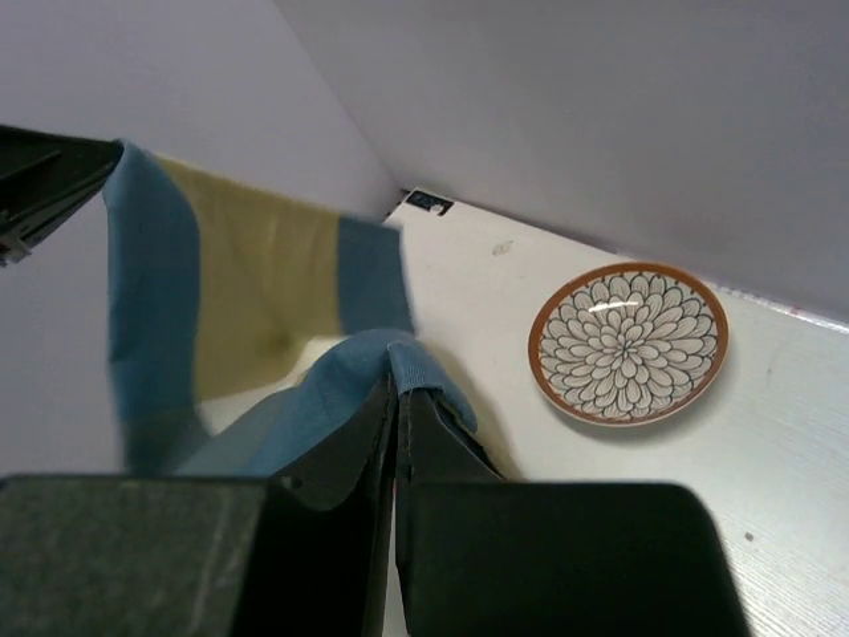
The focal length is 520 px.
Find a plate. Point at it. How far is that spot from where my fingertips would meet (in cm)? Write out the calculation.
Where the fingertips would meet: at (402, 384), depth ≈ 14.9 cm
Plate: at (629, 341), depth ≈ 58.6 cm
Forward = object depth - fingertip depth = 58.6 - 14.9 = 43.7 cm
Right of the fingertips ≈ 23.8 cm
Down from the fingertips ≈ 0.1 cm
Total distance = √(forward² + right² + down²) = √(43.7² + 23.8² + 0.1²) = 49.8 cm
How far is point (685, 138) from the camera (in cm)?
46.4
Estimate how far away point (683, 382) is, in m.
0.527
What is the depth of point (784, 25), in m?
0.338
